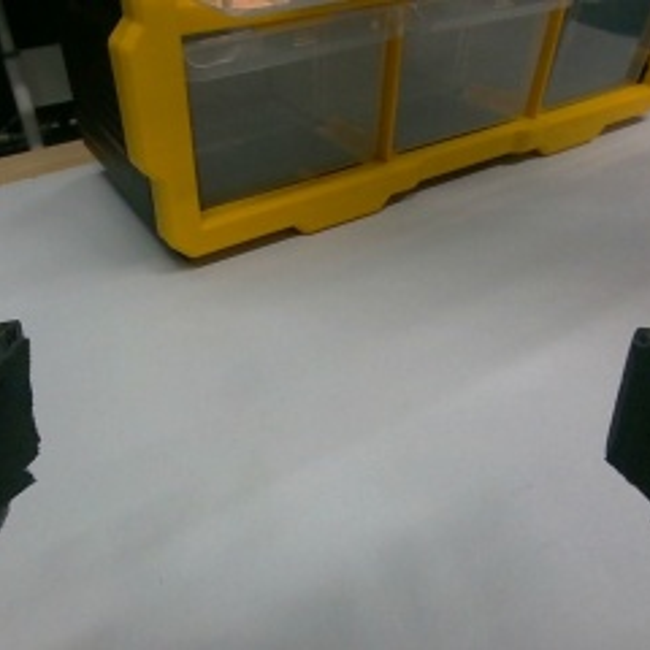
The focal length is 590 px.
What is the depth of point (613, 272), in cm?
29.1
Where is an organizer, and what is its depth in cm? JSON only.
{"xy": [274, 112], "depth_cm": 28.5}
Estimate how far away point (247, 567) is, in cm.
17.8
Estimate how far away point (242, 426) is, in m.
0.22
